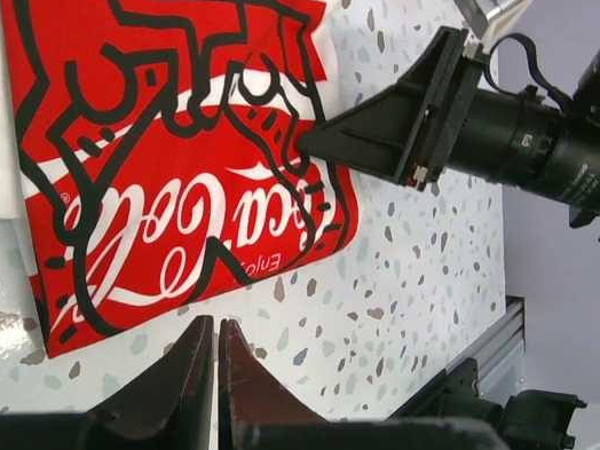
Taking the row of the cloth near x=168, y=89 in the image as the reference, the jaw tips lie below it.
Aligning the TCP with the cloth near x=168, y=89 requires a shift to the left.
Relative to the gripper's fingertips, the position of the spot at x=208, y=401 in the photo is lower.
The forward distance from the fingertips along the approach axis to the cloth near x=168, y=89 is 6 inches.
